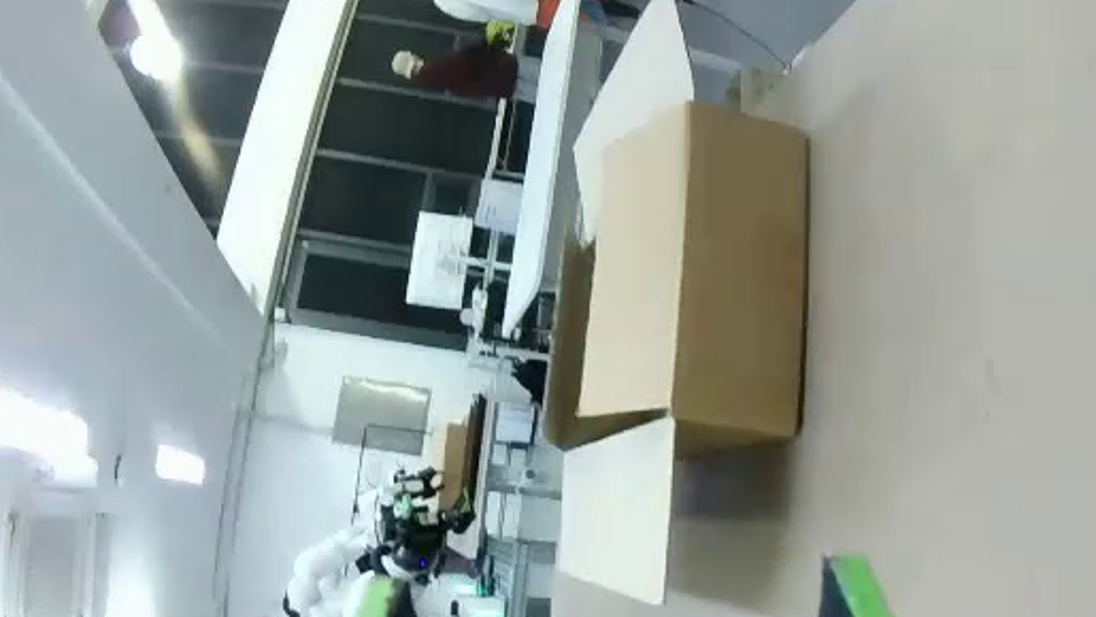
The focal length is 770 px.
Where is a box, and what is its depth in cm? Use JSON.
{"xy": [677, 326], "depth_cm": 52.3}
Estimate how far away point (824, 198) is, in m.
0.558
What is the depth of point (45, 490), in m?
2.553
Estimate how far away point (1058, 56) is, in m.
0.323
